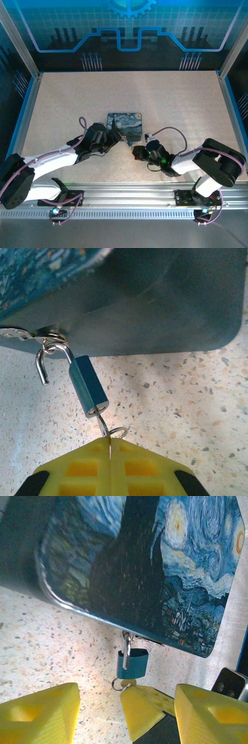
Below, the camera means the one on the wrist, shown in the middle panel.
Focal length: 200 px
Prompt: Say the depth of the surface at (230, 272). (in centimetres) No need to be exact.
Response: 7 cm.

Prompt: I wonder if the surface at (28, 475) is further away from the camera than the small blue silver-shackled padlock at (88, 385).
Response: Yes.

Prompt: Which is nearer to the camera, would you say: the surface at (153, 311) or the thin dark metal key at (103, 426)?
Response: The surface at (153, 311).

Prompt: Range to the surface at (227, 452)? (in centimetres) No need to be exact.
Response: 8 cm.

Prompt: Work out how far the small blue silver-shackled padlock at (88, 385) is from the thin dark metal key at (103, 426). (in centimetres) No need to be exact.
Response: 2 cm.

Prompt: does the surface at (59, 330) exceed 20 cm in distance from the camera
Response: No.

